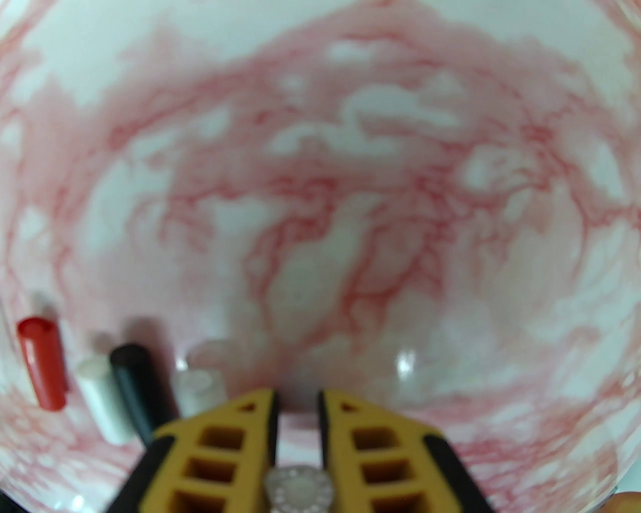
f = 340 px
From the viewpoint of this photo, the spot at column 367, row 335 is 88 mm away.
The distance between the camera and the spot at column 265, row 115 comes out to 77 mm.
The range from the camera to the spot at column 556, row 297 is 83 mm.
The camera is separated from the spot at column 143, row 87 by 76 mm.
